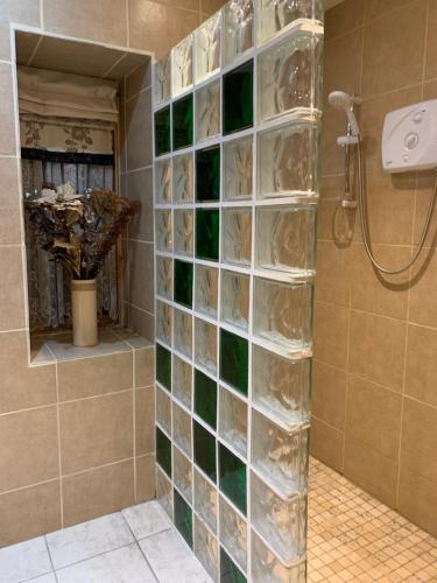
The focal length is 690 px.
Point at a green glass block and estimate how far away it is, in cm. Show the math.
Pixel: (238, 98)
Endpoints: (231, 133), (244, 63)
Size in the image = √((244 − 231)² + (133 − 63)²) = 71 px
Actual size ≈ 20.1 cm
Distance from the camera = focal length × actual size ÷ size in the image = 690 × 20.1 ÷ 71 = 195.3 cm
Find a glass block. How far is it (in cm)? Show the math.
Pixel: (279, 520)
Endpoints: (252, 473), (301, 555)
Size in the image = √((301 − 252)² + (555 − 473)²) = 96 px
Actual size ≈ 26.2 cm
Distance from the camera = focal length × actual size ÷ size in the image = 690 × 26.2 ÷ 96 = 188.3 cm
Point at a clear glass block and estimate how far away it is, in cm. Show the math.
Pixel: (280, 455)
Endpoints: (254, 409), (298, 492)
Size in the image = √((298 − 254)² + (492 − 409)²) = 94 px
Actual size ≈ 25.7 cm
Distance from the camera = focal length × actual size ÷ size in the image = 690 × 25.7 ÷ 94 = 188.6 cm
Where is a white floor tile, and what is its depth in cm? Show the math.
Pixel: (89, 540)
Endpoints: (50, 552), (127, 527)
Size in the image = √((127 − 50)² + (552 − 527)²) = 81 px
Actual size ≈ 29.4 cm
Distance from the camera = focal length × actual size ÷ size in the image = 690 × 29.4 ÷ 81 = 250.4 cm
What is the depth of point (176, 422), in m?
2.505
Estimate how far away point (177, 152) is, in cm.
231.5
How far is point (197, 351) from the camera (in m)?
2.275
